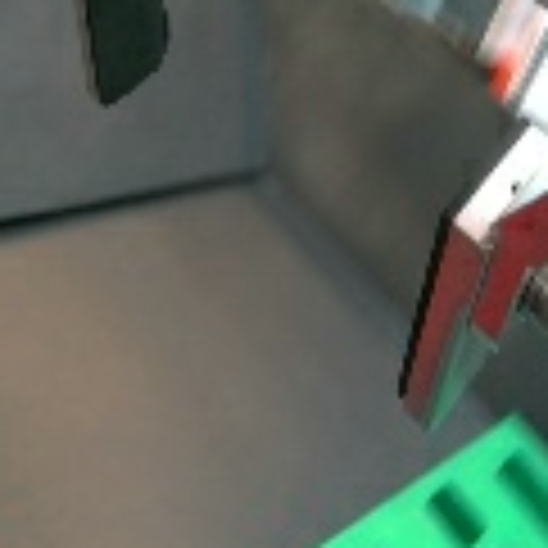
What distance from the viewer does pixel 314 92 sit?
2.022 feet

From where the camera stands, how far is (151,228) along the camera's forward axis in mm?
502

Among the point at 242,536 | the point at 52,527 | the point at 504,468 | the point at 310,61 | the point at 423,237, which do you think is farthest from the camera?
the point at 310,61

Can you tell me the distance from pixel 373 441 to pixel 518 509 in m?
0.099

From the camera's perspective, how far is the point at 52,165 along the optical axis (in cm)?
45.4

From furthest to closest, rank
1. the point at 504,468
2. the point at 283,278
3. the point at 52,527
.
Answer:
the point at 283,278 → the point at 504,468 → the point at 52,527

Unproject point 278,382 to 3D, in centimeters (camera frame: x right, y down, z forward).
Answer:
(0.3, 5.3, 45.4)

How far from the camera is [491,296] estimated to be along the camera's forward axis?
0.378ft

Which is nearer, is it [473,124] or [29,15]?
[29,15]

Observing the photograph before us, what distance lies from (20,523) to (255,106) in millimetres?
392

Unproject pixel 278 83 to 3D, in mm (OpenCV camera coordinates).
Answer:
(3, -125, 633)

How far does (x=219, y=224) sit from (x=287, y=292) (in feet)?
0.221

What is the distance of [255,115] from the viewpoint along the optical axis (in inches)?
24.80

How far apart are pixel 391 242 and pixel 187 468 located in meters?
0.275

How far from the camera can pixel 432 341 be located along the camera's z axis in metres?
0.124

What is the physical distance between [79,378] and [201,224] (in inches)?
7.06

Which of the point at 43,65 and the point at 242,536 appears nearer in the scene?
the point at 242,536

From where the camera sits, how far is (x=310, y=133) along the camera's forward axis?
2.037 ft

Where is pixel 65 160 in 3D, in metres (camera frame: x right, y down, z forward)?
(-0.138, -0.056, 0.464)

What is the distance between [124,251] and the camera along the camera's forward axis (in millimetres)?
470

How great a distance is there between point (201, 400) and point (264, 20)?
32.1 centimetres

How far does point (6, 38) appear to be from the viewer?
43.9cm

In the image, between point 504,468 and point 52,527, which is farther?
point 504,468
